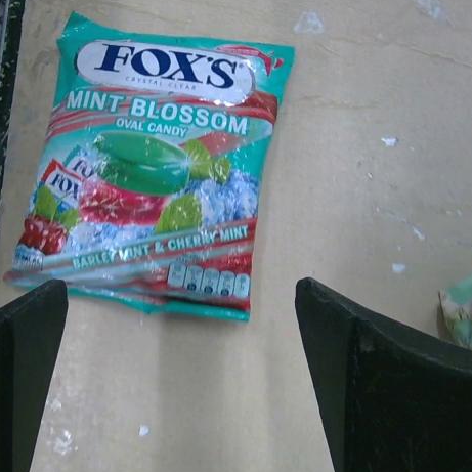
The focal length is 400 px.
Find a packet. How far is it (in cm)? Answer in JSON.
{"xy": [142, 208], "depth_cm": 20.1}
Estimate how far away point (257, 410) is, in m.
0.22
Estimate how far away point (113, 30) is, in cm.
24.3
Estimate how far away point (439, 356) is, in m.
0.08
